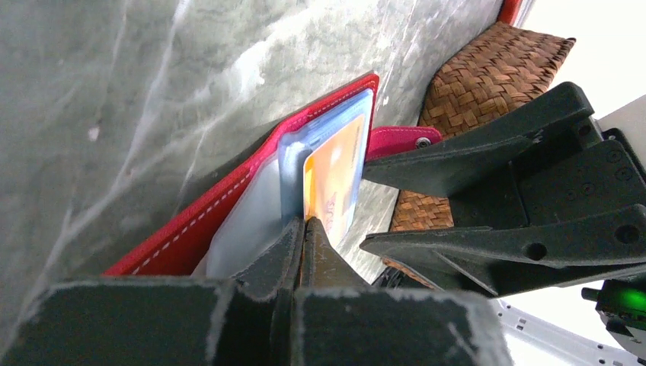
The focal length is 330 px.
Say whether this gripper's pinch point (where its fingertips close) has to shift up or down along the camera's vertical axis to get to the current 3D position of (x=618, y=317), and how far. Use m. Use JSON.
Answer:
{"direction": "down", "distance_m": 0.075}

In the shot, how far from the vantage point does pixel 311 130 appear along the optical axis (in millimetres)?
135

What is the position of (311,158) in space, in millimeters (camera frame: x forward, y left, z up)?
(132, 4, 11)

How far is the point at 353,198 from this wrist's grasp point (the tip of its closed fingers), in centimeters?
6.0

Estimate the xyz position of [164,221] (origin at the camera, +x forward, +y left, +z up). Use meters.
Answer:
(0.100, 0.048, -0.011)

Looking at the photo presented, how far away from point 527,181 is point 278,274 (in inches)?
6.56

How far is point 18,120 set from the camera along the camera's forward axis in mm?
60

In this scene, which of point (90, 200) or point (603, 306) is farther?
point (603, 306)

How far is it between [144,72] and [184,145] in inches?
0.93

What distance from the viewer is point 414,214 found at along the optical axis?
0.34 m

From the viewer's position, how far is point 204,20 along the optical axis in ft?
0.27

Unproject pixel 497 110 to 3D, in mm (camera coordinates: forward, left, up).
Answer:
(239, -128, 54)

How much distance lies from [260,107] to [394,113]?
137 millimetres

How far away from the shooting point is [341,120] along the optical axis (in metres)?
0.15

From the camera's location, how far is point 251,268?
88 millimetres

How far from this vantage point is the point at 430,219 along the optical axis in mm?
329

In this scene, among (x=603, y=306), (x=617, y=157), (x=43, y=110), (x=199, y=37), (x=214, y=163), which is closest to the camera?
(x=43, y=110)

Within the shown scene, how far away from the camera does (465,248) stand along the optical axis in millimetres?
157

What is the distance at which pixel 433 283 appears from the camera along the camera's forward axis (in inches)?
7.41

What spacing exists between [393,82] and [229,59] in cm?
13.1

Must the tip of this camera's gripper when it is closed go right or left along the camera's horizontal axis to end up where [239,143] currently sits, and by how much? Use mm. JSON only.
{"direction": "left", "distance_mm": 22}

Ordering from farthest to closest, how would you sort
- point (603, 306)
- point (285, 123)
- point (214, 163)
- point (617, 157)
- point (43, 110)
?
1. point (603, 306)
2. point (617, 157)
3. point (285, 123)
4. point (214, 163)
5. point (43, 110)

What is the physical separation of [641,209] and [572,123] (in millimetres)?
58

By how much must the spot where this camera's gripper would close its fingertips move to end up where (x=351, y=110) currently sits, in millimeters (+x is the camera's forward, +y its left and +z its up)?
(8, -20, 53)

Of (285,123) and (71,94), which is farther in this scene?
(285,123)

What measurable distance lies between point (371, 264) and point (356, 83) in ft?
0.92

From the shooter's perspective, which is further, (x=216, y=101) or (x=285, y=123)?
(x=285, y=123)
